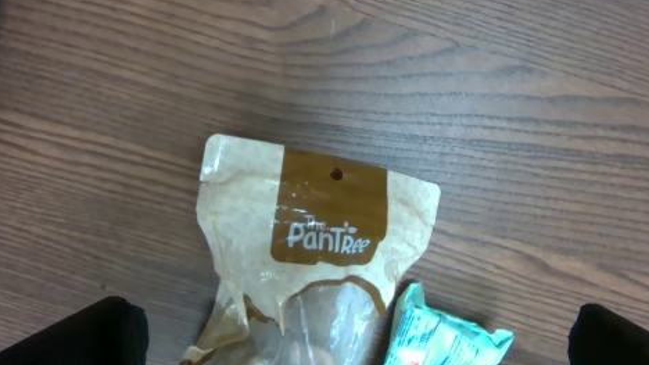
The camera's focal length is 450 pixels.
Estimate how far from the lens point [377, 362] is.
0.297 metres
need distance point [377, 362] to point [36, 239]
0.237 metres
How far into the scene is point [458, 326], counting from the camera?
0.277 metres
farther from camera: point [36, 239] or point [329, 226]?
point [36, 239]
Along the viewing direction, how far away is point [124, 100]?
0.299 metres
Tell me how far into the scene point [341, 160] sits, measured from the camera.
0.276 metres
